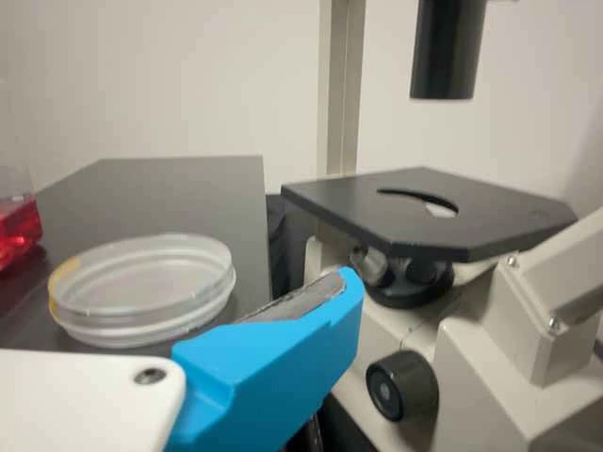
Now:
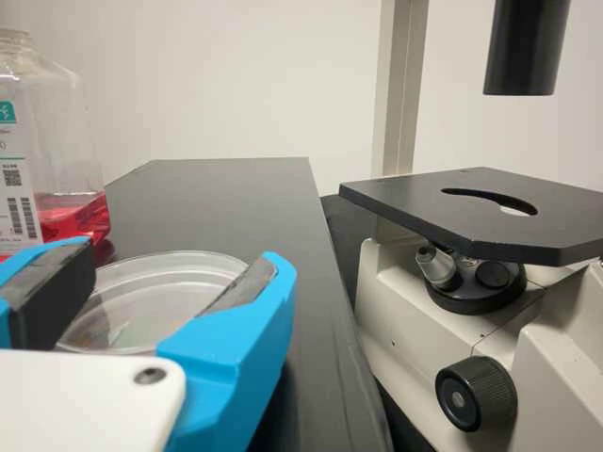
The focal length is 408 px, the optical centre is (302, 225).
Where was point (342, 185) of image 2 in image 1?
[283, 186]
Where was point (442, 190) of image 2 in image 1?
[377, 190]
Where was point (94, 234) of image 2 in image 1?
[25, 241]
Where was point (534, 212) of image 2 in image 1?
[456, 211]
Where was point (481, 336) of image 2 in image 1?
[409, 330]
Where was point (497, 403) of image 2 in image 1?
[419, 393]
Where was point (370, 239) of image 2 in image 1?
[314, 237]
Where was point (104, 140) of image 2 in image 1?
[54, 136]
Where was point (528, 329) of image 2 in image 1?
[445, 323]
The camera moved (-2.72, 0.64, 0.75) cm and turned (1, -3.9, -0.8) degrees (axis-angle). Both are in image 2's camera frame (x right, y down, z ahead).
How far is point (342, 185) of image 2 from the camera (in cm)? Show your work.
Same point in image 1: (283, 186)
Lens distortion: small
Without the rotation = (283, 186) rotated by (-1, 3.9, 0.8) degrees = (311, 193)
Parallax in x = 311 - 342 = -31 px
Pixels from centre = 311 - 302 = 9 px
Depth = (focal length * move right - pixels from centre * move ahead) / parallax = (408 * (-2.72) - 9 * 0.75) / (-31) = (-1109.76 - 6.75) / (-31) = -1116.51 / (-31) = 36.0 cm
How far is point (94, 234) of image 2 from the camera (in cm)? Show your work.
Same point in image 1: (25, 241)
Lens distortion: small
Without the rotation = (25, 241) rotated by (-1, 3.9, 0.8) degrees = (63, 244)
Parallax in x = 63 - 94 = -31 px
Pixels from centre = 63 - 302 = -239 px
Depth = (focal length * move right - pixels from centre * move ahead) / parallax = (408 * (-2.72) - (-239) * 0.75) / (-31) = (-1109.76 - (-179.25)) / (-31) = -930.51 / (-31) = 30.0 cm
